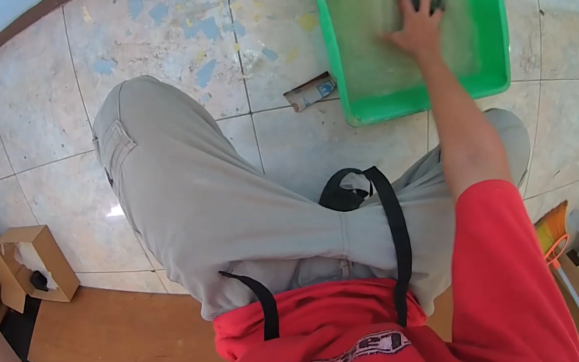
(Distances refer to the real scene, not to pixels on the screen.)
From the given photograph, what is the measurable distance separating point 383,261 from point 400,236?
4.0 cm

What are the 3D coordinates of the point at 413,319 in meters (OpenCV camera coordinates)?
(0.198, 0.224, 0.422)

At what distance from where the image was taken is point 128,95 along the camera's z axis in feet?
0.968

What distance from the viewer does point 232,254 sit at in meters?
0.342

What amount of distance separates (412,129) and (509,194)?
0.462 m

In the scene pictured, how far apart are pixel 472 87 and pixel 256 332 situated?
0.655 m

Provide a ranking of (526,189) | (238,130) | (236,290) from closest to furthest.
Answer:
(236,290), (238,130), (526,189)

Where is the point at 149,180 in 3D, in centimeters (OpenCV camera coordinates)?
(-15.3, 0.1, 30.7)

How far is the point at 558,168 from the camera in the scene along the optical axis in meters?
0.742

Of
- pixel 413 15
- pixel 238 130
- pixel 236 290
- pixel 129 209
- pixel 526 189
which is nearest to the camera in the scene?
pixel 129 209

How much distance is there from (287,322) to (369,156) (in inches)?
17.53

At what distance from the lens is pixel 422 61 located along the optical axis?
0.433 metres

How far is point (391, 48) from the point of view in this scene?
1.802ft

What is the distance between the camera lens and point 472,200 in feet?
0.819

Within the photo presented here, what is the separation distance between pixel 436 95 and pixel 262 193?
0.277 metres

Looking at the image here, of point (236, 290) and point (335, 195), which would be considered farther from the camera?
point (335, 195)

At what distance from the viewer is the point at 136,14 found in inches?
20.26

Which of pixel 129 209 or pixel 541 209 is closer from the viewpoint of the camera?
pixel 129 209

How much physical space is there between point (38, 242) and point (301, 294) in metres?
0.875

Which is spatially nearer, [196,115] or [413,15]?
[196,115]

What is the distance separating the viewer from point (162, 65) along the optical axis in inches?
22.46

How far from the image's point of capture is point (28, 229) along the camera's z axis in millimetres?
711

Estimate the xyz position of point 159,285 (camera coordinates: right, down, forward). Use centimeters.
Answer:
(-41.3, 33.5, 86.1)
